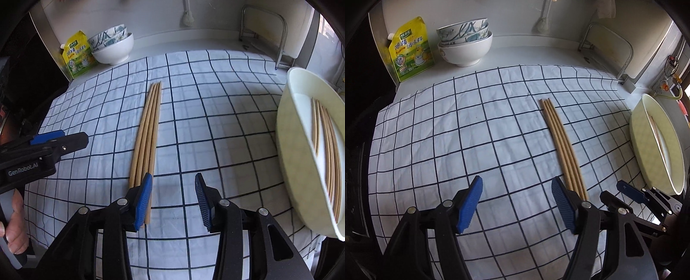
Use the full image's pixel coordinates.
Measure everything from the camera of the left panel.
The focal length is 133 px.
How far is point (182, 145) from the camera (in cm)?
17.2
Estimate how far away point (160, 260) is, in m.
0.108
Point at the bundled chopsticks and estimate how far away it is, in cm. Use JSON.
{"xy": [149, 129], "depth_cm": 18.3}
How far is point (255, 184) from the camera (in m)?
0.134
